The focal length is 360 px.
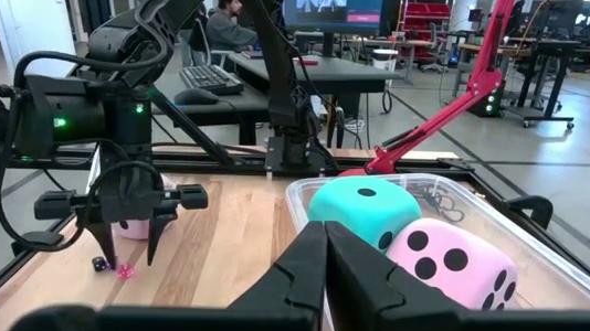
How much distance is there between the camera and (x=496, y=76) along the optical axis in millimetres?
593

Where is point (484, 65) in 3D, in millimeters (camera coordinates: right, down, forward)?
(306, -161, 586)

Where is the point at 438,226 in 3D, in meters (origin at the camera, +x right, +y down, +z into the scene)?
(0.113, 0.049, 0.285)

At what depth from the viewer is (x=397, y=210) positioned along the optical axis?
30.6cm

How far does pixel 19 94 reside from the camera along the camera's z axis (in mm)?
321

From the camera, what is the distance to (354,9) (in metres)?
1.02

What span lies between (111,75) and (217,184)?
361 mm

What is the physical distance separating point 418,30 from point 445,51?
565mm

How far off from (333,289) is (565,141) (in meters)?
4.63

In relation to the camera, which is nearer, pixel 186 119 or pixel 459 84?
pixel 186 119

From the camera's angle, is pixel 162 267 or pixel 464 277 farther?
pixel 162 267

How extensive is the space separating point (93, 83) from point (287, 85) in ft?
1.16

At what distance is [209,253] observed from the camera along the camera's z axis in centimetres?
49.9

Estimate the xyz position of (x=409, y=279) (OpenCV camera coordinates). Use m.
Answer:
(0.022, 0.022, 0.068)

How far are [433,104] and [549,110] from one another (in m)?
1.25

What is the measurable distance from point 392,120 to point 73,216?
365.8 centimetres

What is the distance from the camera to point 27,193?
7.988ft

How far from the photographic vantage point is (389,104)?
4370 mm

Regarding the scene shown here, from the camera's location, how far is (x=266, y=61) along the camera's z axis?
0.63 metres

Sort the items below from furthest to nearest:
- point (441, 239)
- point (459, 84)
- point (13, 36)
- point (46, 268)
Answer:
point (459, 84) → point (13, 36) → point (46, 268) → point (441, 239)

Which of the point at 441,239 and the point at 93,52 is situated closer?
the point at 441,239

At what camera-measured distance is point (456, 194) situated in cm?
37.9

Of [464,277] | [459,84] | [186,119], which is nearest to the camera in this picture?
[464,277]
